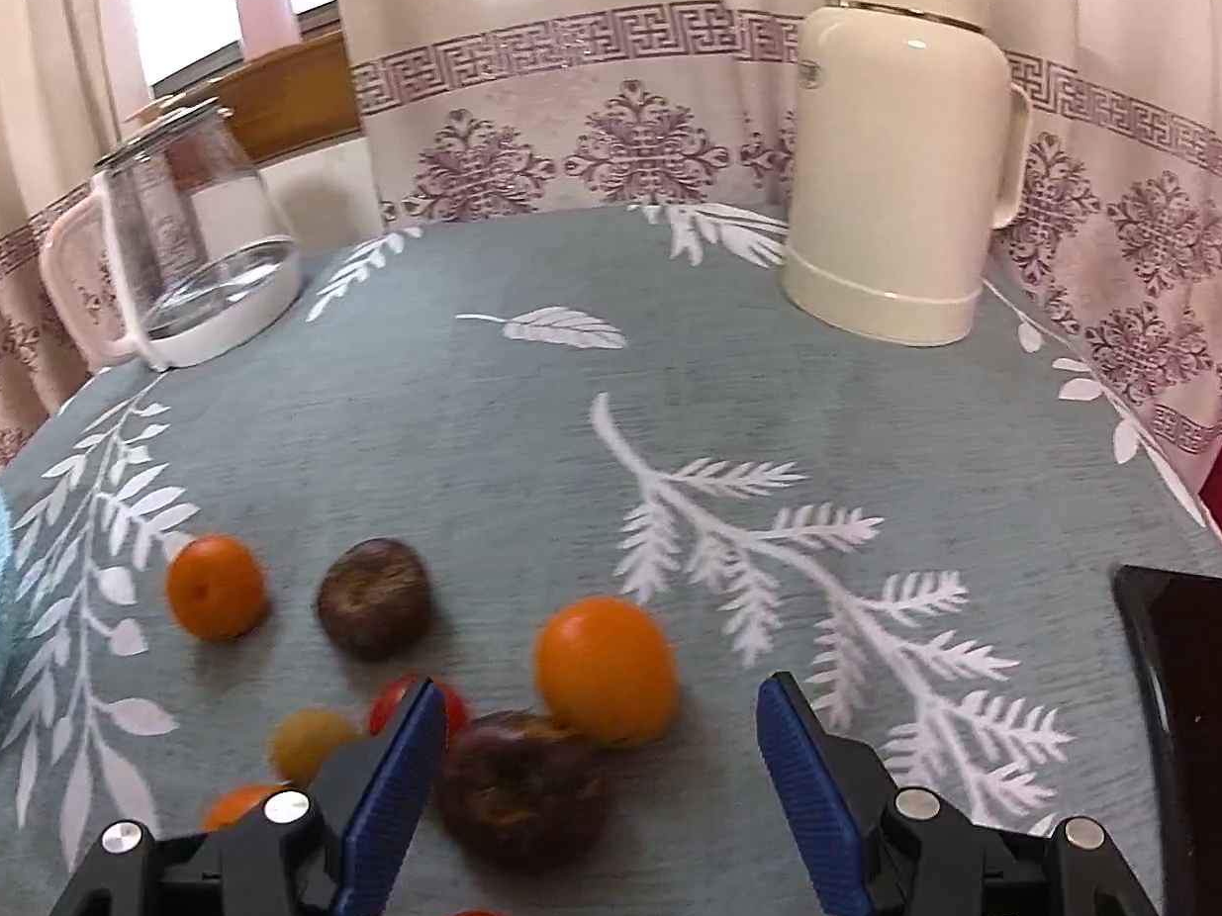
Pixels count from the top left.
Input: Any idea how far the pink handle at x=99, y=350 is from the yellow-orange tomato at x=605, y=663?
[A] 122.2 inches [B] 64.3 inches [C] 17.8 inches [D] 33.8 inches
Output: [C]
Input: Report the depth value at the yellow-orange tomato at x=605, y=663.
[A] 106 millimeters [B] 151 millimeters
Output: [B]
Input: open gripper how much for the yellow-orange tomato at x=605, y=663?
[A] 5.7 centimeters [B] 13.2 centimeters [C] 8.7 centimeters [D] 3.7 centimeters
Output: [D]
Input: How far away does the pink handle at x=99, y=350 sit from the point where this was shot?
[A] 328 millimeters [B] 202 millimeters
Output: [A]
